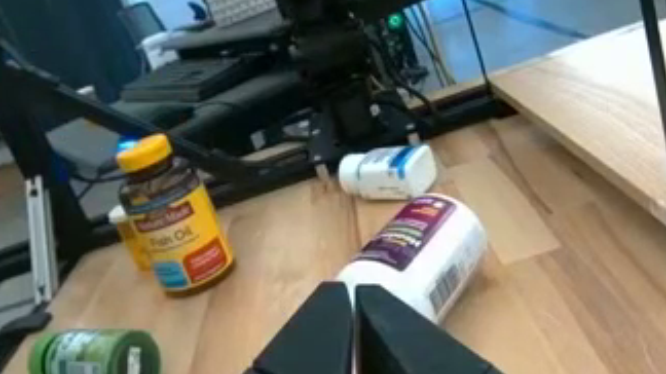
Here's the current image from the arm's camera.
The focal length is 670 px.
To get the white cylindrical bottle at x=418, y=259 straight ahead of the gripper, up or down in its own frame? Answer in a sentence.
In the tool frame, the vertical direction toward the white cylindrical bottle at x=418, y=259 is down.
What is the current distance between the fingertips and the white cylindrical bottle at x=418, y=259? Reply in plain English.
Straight-line range from the fingertips to the white cylindrical bottle at x=418, y=259: 28.7 centimetres.
